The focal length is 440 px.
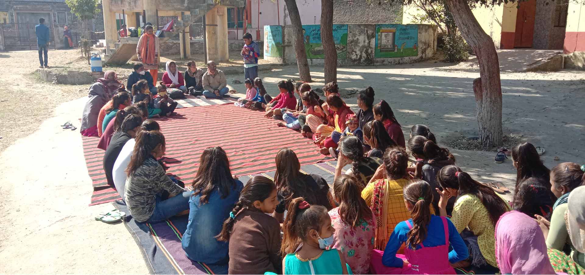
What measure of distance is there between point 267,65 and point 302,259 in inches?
613

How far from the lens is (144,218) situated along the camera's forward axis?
13.1 ft

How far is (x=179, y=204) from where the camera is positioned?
4.02m

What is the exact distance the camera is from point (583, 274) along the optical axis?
264cm

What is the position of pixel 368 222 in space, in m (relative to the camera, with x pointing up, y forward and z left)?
(-0.55, 2.82, -0.49)

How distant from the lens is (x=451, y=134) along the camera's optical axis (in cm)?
707

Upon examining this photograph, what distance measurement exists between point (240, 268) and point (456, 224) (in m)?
1.53

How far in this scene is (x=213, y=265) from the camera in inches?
133

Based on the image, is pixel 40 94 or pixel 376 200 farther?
pixel 40 94

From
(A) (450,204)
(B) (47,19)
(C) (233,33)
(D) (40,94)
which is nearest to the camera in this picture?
(A) (450,204)

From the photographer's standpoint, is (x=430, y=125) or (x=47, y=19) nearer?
(x=430, y=125)

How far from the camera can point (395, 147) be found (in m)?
3.81

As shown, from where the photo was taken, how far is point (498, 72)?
6348mm

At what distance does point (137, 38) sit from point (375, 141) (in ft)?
47.2

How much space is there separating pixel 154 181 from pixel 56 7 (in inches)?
1403

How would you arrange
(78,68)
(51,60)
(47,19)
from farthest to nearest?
1. (47,19)
2. (51,60)
3. (78,68)

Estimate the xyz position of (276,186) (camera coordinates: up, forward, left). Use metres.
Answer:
(-0.35, 3.12, 0.12)

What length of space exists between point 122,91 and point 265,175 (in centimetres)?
316

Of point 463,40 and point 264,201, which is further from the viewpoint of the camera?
point 463,40

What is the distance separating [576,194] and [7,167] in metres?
6.39

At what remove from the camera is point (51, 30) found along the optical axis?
31453 mm

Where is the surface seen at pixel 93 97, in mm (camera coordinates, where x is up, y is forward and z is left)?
(691, 7613, 3479)

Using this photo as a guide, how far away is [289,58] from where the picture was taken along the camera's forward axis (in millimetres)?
18672
